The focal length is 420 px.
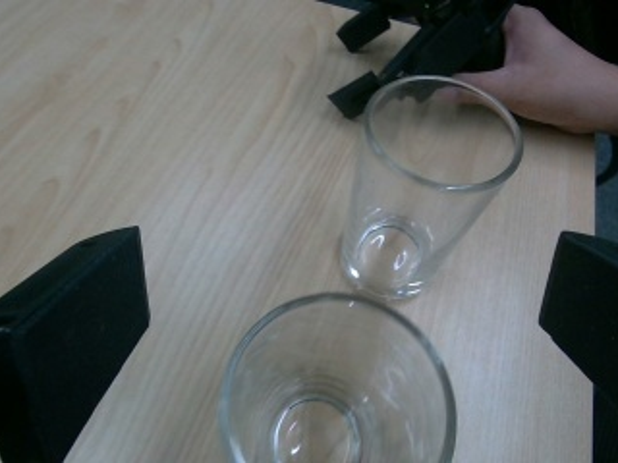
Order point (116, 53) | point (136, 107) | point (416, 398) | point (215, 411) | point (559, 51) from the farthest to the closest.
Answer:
point (116, 53), point (136, 107), point (559, 51), point (215, 411), point (416, 398)

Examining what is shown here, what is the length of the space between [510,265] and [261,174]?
6.71 inches

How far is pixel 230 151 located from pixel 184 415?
0.572 ft

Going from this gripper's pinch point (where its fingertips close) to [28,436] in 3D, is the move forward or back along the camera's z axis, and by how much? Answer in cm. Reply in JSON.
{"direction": "back", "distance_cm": 5.6}

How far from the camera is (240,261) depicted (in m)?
0.25

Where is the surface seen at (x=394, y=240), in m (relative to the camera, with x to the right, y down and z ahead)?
(0.038, 0.004, 0.187)

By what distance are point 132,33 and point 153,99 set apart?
91mm

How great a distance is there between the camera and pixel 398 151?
216mm

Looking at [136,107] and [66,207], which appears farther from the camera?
[136,107]

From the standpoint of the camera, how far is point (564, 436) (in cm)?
20.8

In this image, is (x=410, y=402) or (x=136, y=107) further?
(x=136, y=107)

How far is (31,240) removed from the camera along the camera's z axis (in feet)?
0.84

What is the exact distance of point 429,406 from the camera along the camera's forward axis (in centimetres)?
12.0

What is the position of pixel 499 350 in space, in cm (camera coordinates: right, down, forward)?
(10.4, 6.5, 23.0)

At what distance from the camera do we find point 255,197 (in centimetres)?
27.8

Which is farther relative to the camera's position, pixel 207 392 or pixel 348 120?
pixel 348 120

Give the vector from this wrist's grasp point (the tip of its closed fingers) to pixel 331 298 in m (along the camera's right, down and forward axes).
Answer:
(-0.002, 0.013, 0.014)

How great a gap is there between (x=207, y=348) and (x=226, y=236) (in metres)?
0.07

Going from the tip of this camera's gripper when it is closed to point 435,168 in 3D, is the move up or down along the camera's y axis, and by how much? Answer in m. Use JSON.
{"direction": "up", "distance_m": 0.040}

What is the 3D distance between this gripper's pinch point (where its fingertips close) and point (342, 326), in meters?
0.04

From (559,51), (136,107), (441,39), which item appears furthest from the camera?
(136,107)

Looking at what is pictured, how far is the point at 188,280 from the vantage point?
245 mm

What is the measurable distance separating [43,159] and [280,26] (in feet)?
0.75

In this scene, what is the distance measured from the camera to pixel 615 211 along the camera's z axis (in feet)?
3.31

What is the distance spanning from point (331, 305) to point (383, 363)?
3.1cm

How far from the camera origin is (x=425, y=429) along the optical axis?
0.12m

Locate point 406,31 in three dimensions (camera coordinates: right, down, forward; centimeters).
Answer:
(8.8, -18.0, 37.8)
